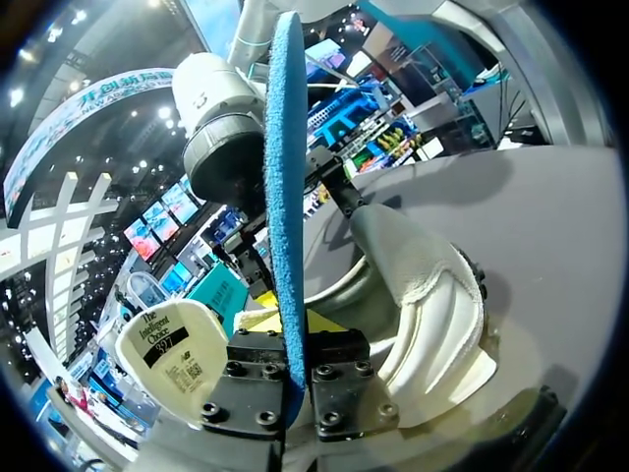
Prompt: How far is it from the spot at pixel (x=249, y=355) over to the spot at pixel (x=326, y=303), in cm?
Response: ~7cm.

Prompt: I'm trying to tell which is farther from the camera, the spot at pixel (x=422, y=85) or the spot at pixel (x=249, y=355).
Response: The spot at pixel (x=422, y=85).

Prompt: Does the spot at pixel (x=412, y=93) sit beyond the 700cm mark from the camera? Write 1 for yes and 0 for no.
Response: 0

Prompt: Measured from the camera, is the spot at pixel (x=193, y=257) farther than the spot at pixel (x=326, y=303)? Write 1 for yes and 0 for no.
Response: 1

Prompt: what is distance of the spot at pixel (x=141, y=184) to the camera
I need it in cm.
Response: ~455cm.

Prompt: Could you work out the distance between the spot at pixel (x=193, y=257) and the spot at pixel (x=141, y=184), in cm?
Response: ~279cm.

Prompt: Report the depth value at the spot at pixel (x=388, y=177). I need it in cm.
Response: ~52cm.

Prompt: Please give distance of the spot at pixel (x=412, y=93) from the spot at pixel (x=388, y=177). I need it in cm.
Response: ~391cm.

